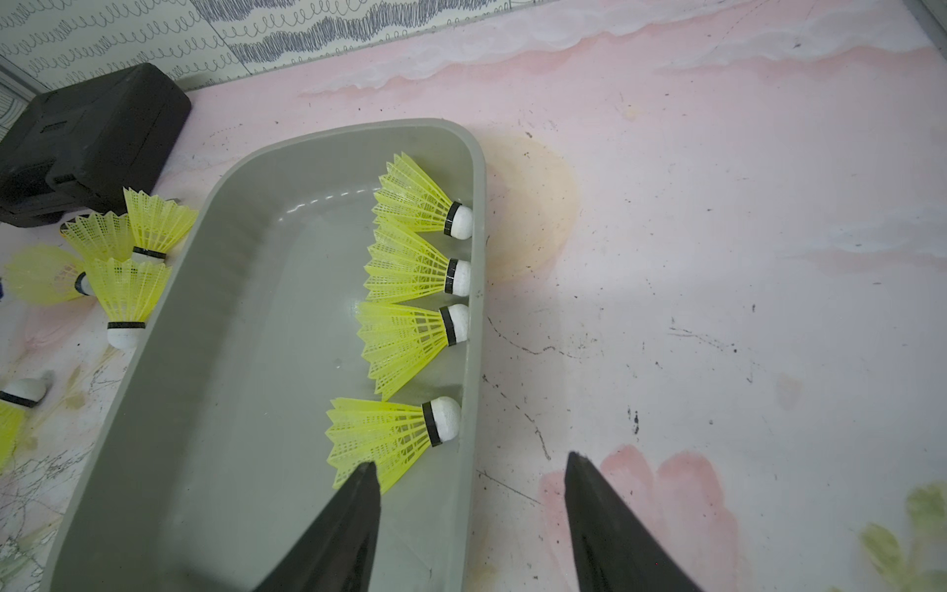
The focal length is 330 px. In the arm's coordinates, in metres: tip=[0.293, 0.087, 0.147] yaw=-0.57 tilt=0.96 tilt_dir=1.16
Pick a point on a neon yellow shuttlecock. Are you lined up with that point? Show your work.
Neon yellow shuttlecock: at (382, 432)
Where the gripper would land if lowered straight down: (516, 477)
Error right in the picture ≈ -0.073 m
Error up in the picture ≈ 0.021 m
Picture right, in the arm's axes = (cos(yaw), sin(yaw)) = (cos(-0.57), sin(-0.57)) = (0.842, -0.540)
Picture up, in the arm's axes = (-sin(yaw), cos(yaw)) = (0.540, 0.842)
Move = error right × picture right + error up × picture up = -0.073 × (0.842, -0.540) + 0.021 × (0.540, 0.842) = (-0.050, 0.057) m
Goal = tip + move = (0.293, 0.087) + (-0.050, 0.057) = (0.243, 0.144) m
Length of the move = √((-0.050)² + 0.057²) = 0.076 m
Lined up (within 0.02 m)? 0.076 ≥ 0.02, so no
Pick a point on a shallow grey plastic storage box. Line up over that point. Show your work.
Shallow grey plastic storage box: at (205, 486)
Where the gripper would land if lowered straight down: (516, 477)
Error right in the picture ≈ -0.239 m
Error up in the picture ≈ -0.008 m
Picture right, in the arm's axes = (cos(yaw), sin(yaw)) = (cos(-0.57), sin(-0.57)) = (0.842, -0.540)
Picture up, in the arm's axes = (-sin(yaw), cos(yaw)) = (0.540, 0.842)
Move = error right × picture right + error up × picture up = -0.239 × (0.842, -0.540) + (-0.008) × (0.540, 0.842) = (-0.206, 0.122) m
Goal = tip + move = (0.293, 0.087) + (-0.206, 0.122) = (0.087, 0.209) m
Length of the move = √((-0.206)² + 0.122²) = 0.239 m
Lined up before the move (within 0.02 m)? 0.239 ≥ 0.02, so no
